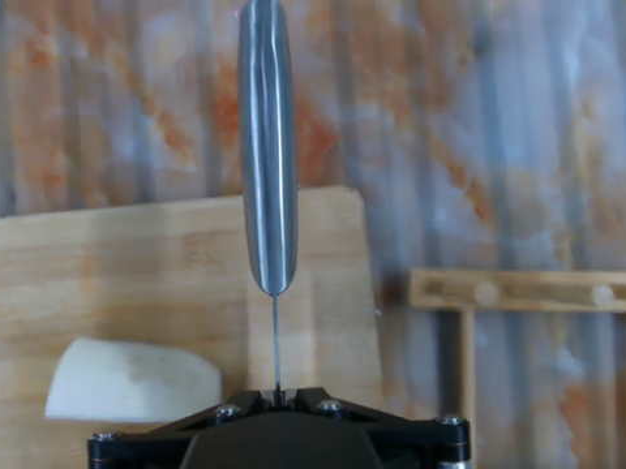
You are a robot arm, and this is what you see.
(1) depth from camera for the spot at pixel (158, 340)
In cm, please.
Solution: Approx. 31.4 cm.
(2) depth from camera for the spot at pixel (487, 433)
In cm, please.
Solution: Approx. 32.8 cm.
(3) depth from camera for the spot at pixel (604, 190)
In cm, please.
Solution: Approx. 34.1 cm.
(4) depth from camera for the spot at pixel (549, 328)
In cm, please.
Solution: Approx. 33.4 cm.
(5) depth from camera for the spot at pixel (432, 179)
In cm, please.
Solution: Approx. 34.0 cm.
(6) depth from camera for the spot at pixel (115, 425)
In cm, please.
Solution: Approx. 30.7 cm.
